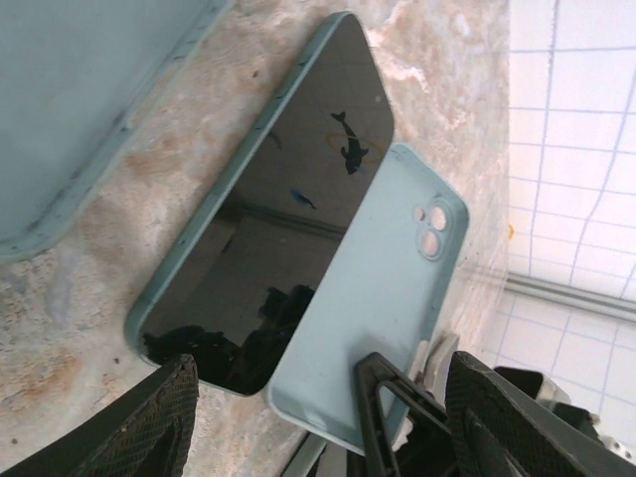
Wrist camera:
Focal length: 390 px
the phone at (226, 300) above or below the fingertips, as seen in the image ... above
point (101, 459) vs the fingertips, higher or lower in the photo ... lower
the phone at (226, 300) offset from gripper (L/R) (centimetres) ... left 3
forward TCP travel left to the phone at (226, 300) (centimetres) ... 4
